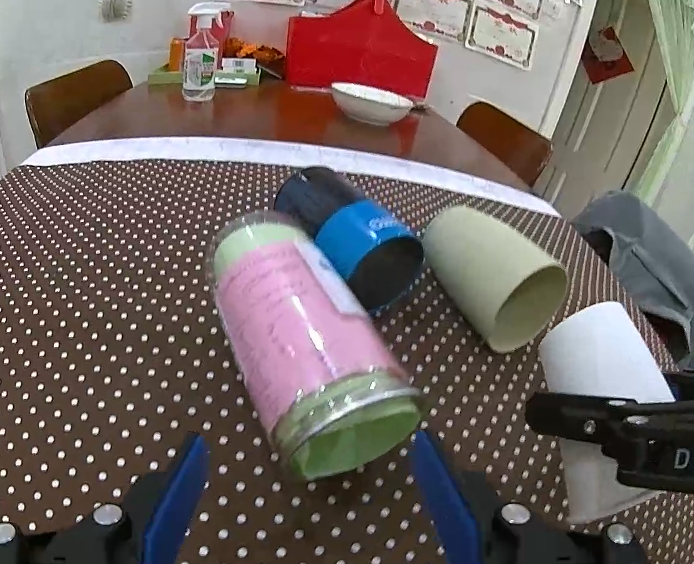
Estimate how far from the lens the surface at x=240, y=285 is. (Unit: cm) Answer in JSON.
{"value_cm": 17.8}

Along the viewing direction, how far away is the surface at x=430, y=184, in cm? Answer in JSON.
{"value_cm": 49.8}

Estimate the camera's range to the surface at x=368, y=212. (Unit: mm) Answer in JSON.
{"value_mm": 248}

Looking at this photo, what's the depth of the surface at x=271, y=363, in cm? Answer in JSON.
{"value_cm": 15.0}

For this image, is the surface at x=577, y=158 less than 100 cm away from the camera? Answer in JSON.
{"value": false}

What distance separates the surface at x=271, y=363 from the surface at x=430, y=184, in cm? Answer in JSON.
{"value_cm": 41.0}

